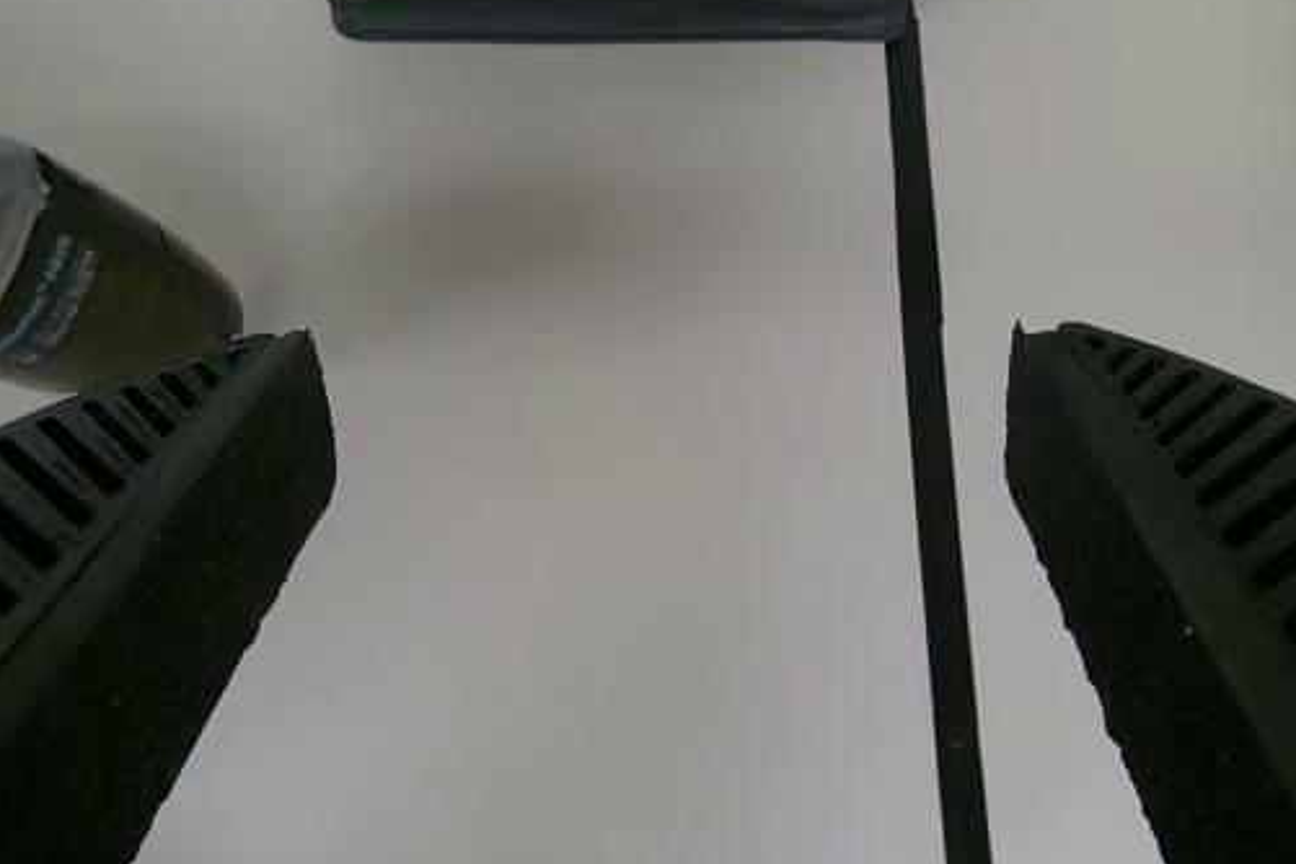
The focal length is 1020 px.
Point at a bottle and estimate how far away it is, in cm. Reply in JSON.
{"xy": [47, 285], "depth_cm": 29.2}
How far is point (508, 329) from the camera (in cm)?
46.0
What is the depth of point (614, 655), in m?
0.40
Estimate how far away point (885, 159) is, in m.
0.51
